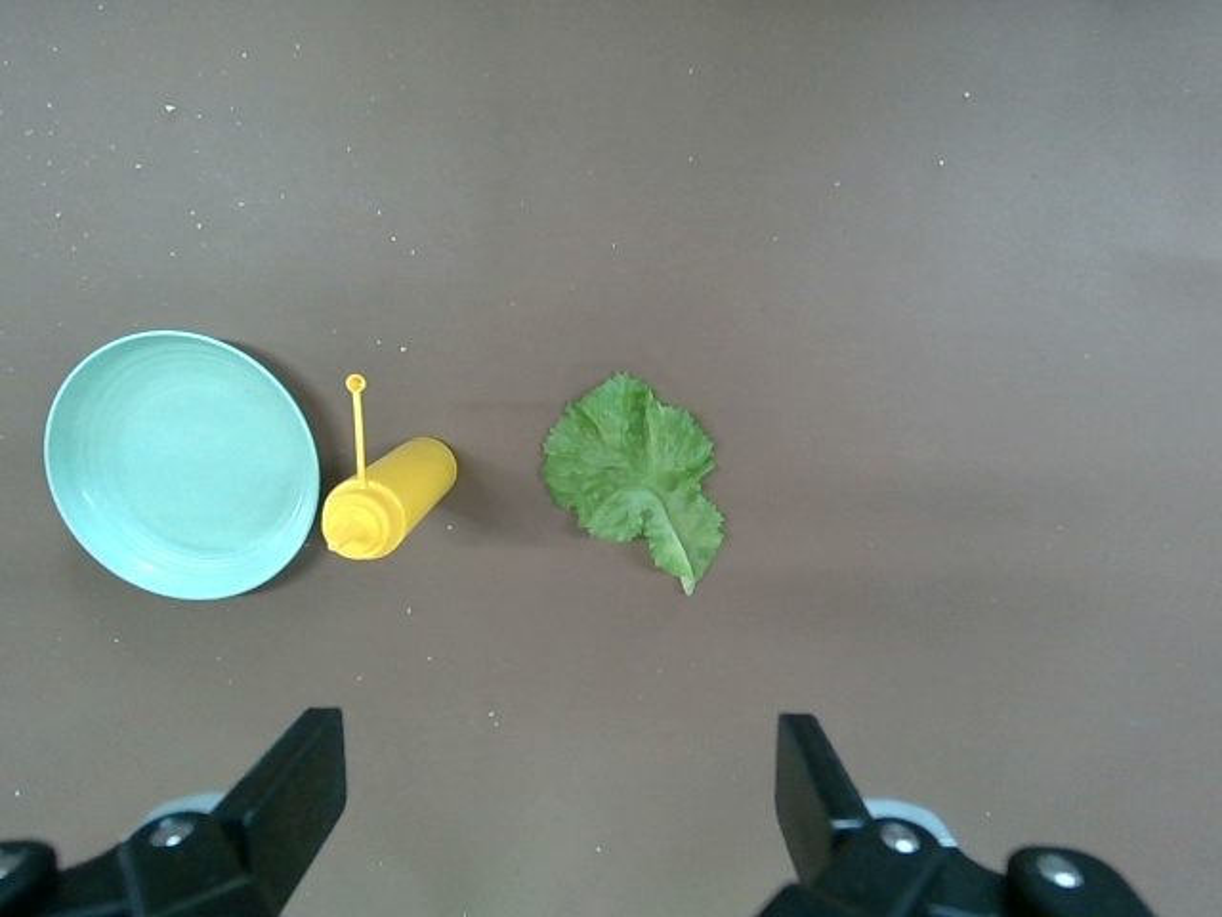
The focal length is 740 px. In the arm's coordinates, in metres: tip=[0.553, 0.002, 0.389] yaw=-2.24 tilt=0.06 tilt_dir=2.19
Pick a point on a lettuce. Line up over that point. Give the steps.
Lettuce: at (634, 476)
Where the gripper would land: (604, 453)
Error right in the picture ≈ 0.022 m
Error up in the picture ≈ -0.017 m
Picture right, in the arm's axes = (cos(yaw), sin(yaw)) = (cos(-2.24), sin(-2.24)) = (-0.620, -0.784)
Picture up, in the arm's axes = (-sin(yaw), cos(yaw)) = (0.784, -0.620)
Move = error right × picture right + error up × picture up = 0.022 × (-0.620, -0.784) + (-0.017) × (0.784, -0.620) = (-0.027, -0.007) m
Target = tip + move = (0.553, 0.002) + (-0.027, -0.007) = (0.526, -0.005) m
Distance to move = √((-0.027)² + (-0.007)²) = 0.028 m
Lined up to begin with (within 0.02 m)? 0.028 ≥ 0.02, so no
